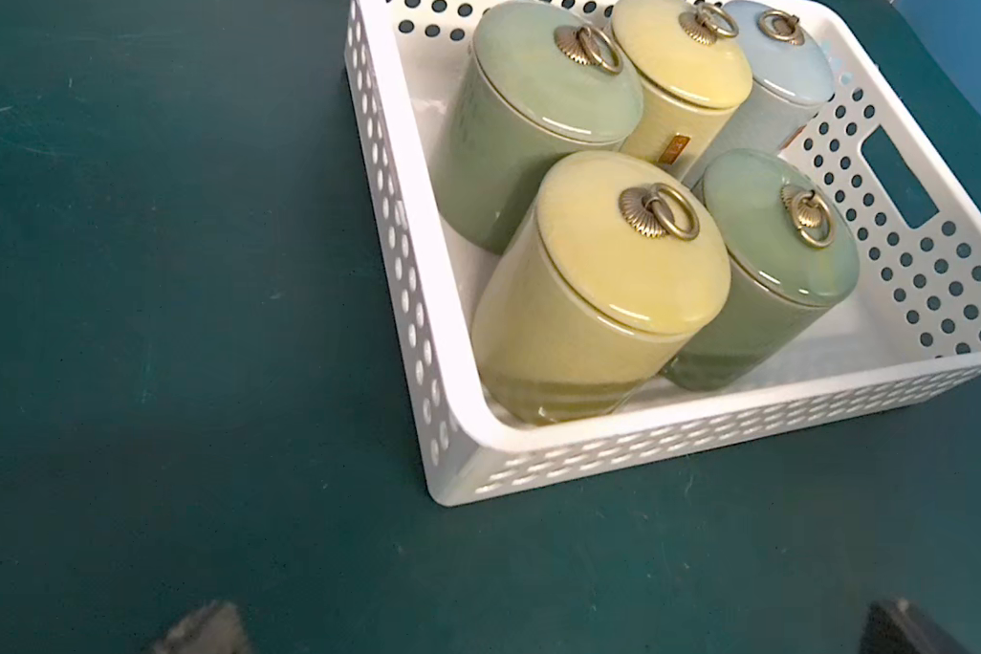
Okay, so there's the yellow-green canister at (x=610, y=279). Is the white perforated basket at (x=942, y=315) closer to the camera than that, or farther?
=> farther
Destination is the green canister at (x=795, y=267). Moving the white perforated basket at (x=942, y=315) there: closer to the camera or farther from the camera?
=> closer
Relative to the yellow-green canister at (x=610, y=279), is the gripper on the left side?
=> Yes.
right or left: to end up in the horizontal centre of the frame, which way does the green canister at (x=795, y=267) move?
=> left
The white perforated basket at (x=942, y=315) is the destination. Which way should the yellow-green canister at (x=610, y=279) be pushed: left or right?
=> right
